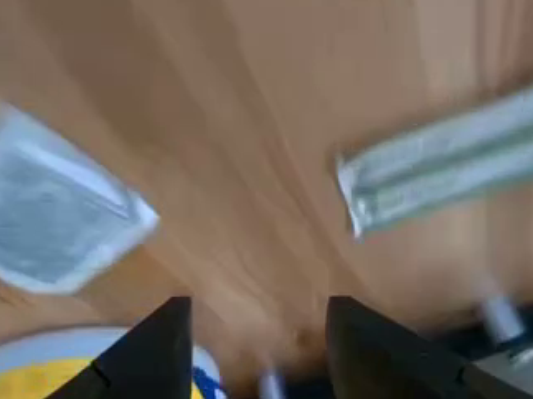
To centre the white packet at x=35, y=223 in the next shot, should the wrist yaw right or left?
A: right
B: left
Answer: B
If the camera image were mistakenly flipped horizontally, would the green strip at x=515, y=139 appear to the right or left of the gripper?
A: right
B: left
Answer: B
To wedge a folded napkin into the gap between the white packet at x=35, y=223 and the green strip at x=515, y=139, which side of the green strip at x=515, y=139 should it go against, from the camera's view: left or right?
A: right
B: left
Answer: B
